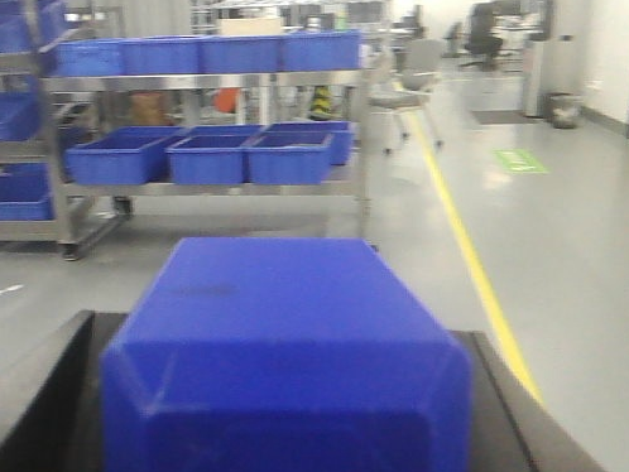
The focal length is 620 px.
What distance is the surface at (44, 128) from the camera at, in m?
2.704 m
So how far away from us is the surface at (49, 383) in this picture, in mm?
84 mm
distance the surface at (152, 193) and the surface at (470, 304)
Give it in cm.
140.3 cm
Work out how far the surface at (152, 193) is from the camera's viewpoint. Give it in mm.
2719 mm
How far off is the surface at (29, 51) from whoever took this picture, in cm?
265.9 cm
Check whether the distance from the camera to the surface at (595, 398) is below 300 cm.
yes
